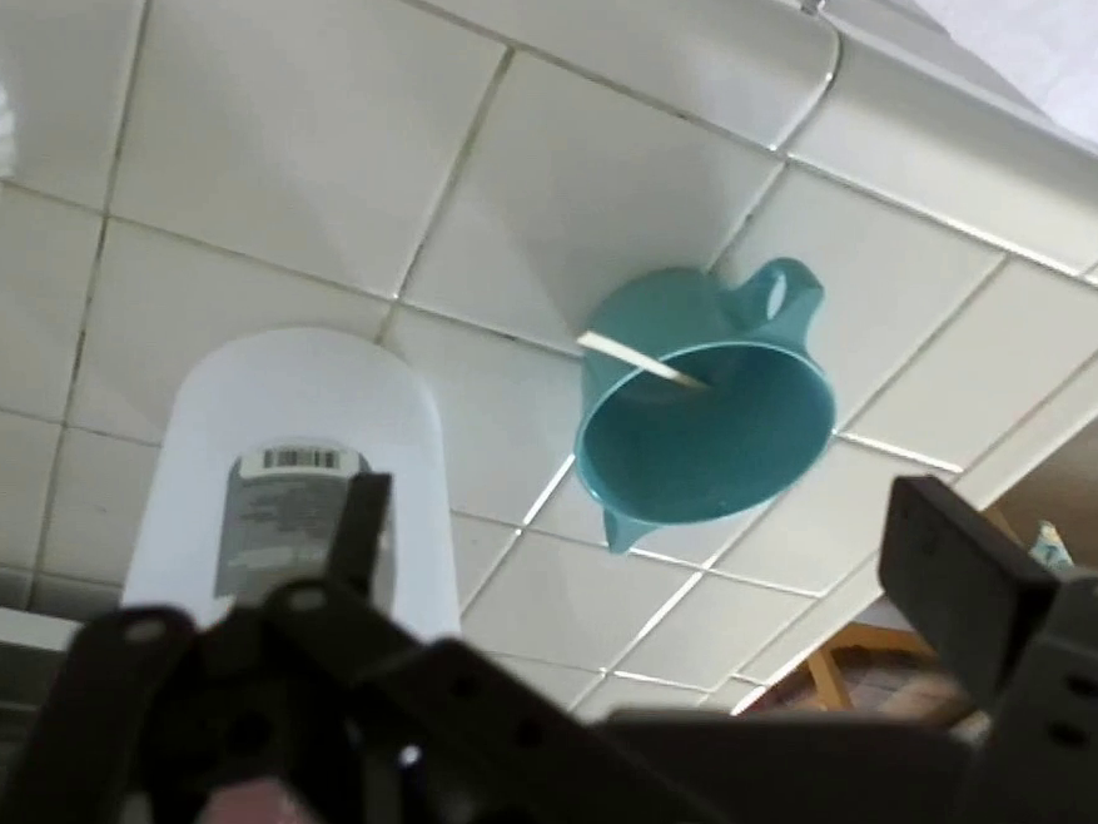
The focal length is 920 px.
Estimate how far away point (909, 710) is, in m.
1.595
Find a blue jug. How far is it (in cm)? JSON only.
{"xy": [718, 445], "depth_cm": 37.5}
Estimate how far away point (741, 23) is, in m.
0.304
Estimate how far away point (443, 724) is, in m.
0.086
